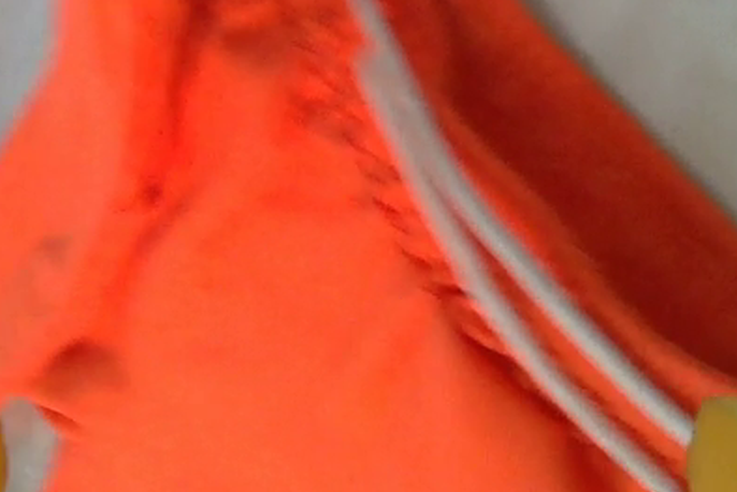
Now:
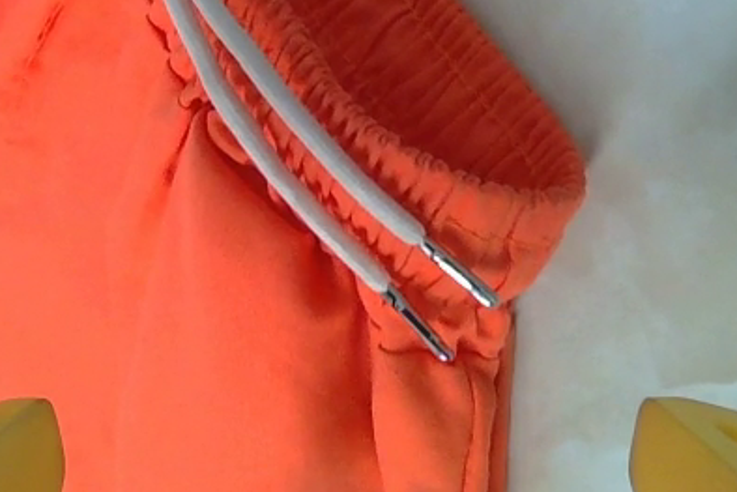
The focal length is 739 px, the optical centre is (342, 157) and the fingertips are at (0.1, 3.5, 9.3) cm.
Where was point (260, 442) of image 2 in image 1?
out of view
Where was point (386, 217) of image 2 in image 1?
[673, 426]
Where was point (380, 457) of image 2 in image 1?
out of view
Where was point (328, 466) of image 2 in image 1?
out of view
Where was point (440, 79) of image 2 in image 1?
[694, 273]
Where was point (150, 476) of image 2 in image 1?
out of view
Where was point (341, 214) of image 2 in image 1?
[617, 415]
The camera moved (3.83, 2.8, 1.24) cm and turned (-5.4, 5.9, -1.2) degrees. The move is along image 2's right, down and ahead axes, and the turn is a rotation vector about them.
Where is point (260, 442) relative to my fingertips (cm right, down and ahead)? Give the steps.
Same point in image 1: out of view, so can't triangulate
Depth by eye ~ 15.5 cm
Right of the camera = (x - centre x) * depth / focal length = (260 - 342) * 15.5 / 739 = -1.7 cm
Down from the camera = (y - centre y) * depth / focal length = (442 - 157) * 15.5 / 739 = 6.0 cm
From the fingertips = (right, down, depth) - fingertips = (-1.7, 6.0, 15.5) - (0.1, 3.5, 9.3) = (-1.8, 2.5, 6.2) cm
Between the fingers? no
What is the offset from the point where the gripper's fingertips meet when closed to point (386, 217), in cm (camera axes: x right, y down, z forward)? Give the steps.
Same point in image 1: (673, 426)
Lens distortion: small
Without the rotation = (673, 426) rotated by (5.4, -5.9, 1.2) degrees = (573, 346)
Shift in x = 573 - 386 = 187 px
Pixels from centre = 573 - 342 = 231 px
Depth = (focal length * move right - pixels from centre * move ahead) / shift = (739 * 3.83 - 231 * 1.24) / 187 = (2830.37 - 286.44) / 187 = 2543.93 / 187 = 13.6 cm
Right of the camera = (x - centre x) * depth / focal length = (386 - 342) * 13.6 / 739 = 0.8 cm
Down from the camera = (y - centre y) * depth / focal length = (217 - 157) * 13.6 / 739 = 1.1 cm
From the fingertips = (right, down, depth) - fingertips = (0.8, 1.1, 13.6) - (0.1, 3.5, 9.3) = (0.7, -2.4, 4.3) cm
Between the fingers? no
